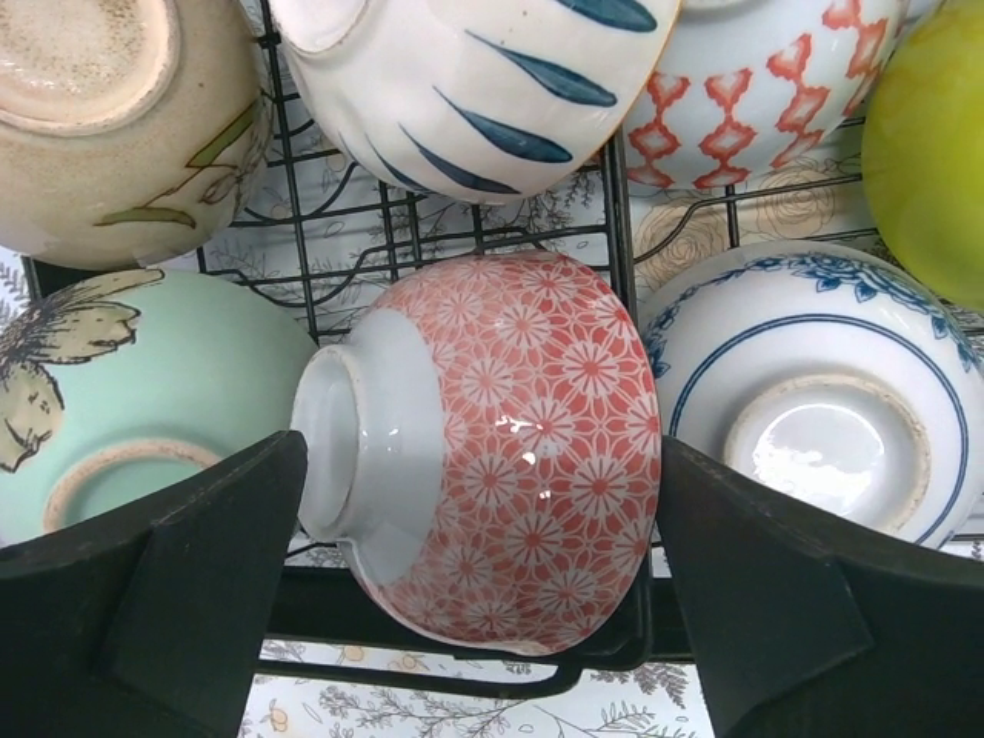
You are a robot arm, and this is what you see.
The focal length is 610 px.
To grasp the pink floral bowl at (480,426), what opening width is needed? 8.0 cm
Find the depth of the lime-green bowl at (924,131). 16.1 cm
